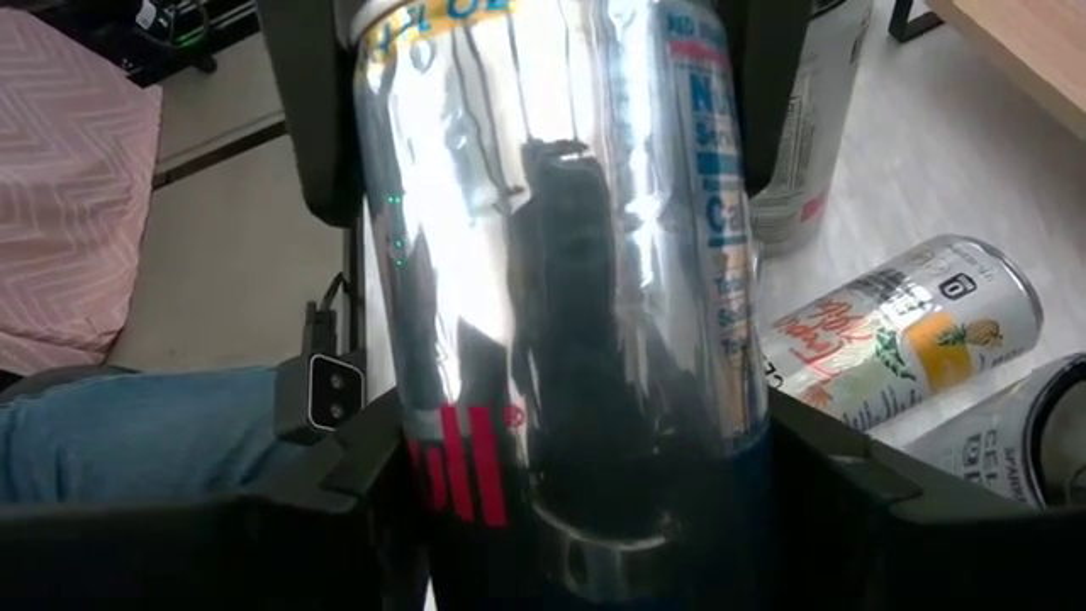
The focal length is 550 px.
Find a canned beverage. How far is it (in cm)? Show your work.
Location: (934, 319)
Edges: (870, 274), (931, 395)
Apparent span = √((931 - 870)² + (395 - 274)²) = 136 px
Real span ≈ 5.3 cm
Depth = focal length · real span / apparent span = 550 · 5.3 / 136 = 21.4 cm
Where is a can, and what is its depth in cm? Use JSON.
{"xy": [789, 204], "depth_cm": 24.4}
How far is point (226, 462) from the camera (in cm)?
52.2
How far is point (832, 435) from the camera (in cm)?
7.4
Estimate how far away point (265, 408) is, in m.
0.554
